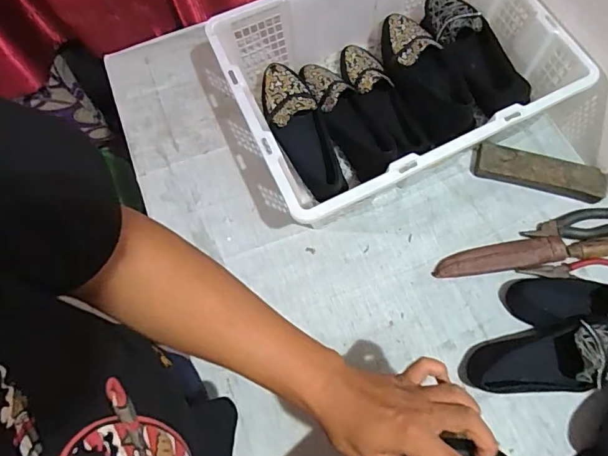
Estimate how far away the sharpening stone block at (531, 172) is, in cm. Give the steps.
Edge pixels: (474, 157), (607, 189)
Actual span ≈ 21.9 cm
Apparent span = √((607 − 474)² + (189 − 157)²) = 137 px
Focal length ≈ 450 px
Depth = focal length × actual span ÷ apparent span = 450 × 21.9 ÷ 137 = 71.9 cm
